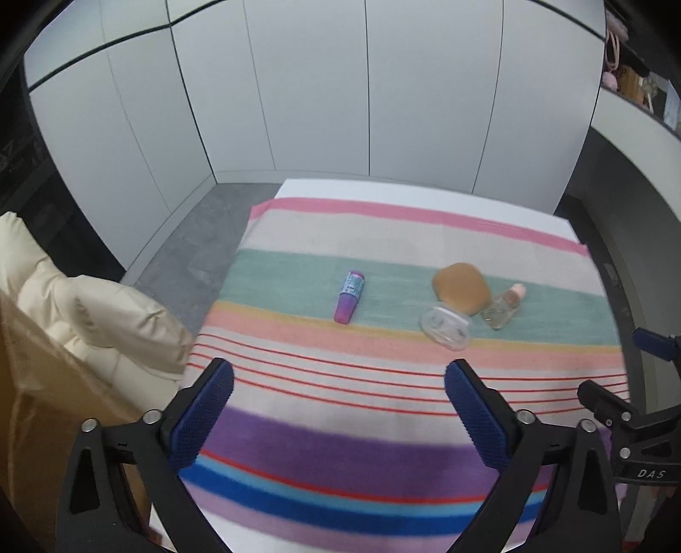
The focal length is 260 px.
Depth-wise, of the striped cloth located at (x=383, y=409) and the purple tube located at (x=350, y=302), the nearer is the striped cloth.
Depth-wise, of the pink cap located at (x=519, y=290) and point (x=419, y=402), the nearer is point (x=419, y=402).
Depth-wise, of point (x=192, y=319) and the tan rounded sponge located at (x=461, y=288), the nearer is the tan rounded sponge located at (x=461, y=288).
